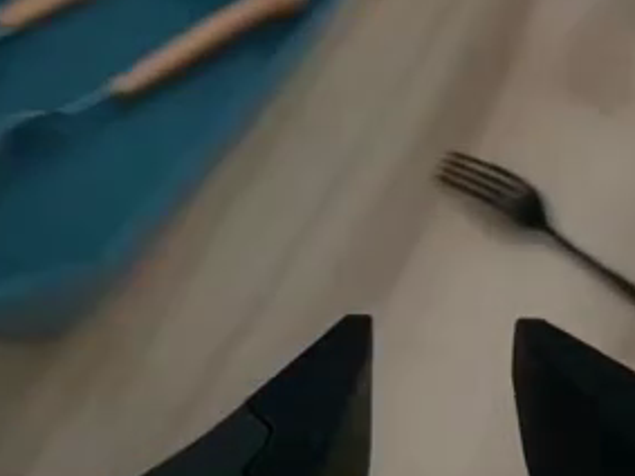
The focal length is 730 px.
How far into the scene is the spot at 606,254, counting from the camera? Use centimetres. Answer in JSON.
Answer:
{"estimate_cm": 36.4}
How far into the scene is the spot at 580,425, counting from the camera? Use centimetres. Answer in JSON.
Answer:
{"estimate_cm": 7.7}
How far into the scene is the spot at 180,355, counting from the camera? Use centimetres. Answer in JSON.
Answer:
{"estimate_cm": 31.7}
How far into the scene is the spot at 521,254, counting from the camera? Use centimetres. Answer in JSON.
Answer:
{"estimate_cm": 35.7}
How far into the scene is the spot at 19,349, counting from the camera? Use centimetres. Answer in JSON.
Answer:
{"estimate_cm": 31.0}
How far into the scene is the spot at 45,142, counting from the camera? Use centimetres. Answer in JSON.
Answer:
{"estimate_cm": 33.9}
